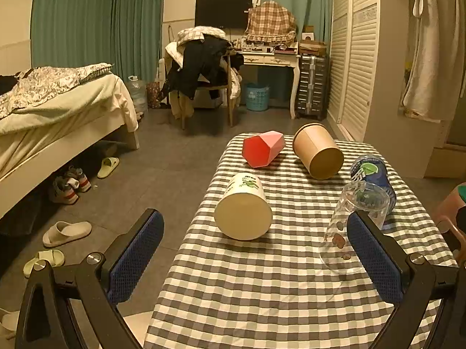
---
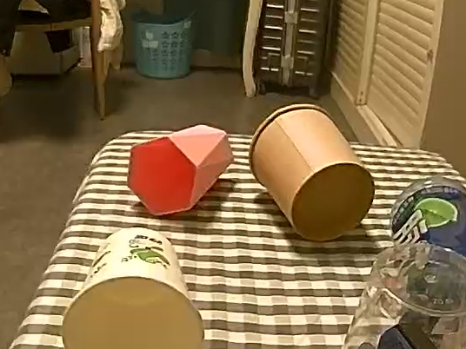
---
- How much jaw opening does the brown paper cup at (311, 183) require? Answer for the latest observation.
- 3.0 inches
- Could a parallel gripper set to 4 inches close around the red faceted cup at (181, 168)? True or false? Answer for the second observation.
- True
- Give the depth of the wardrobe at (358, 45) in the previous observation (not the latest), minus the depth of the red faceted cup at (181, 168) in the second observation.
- 44.1 inches
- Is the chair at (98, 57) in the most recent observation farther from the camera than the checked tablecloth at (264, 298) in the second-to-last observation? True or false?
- True
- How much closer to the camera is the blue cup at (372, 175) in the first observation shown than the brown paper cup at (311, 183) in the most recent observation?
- 2.9 inches
